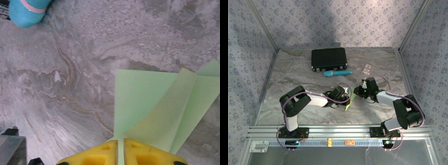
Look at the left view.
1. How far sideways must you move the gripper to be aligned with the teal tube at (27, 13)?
Left by 14.0 centimetres.
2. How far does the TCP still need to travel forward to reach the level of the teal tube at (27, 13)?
17.9 centimetres.
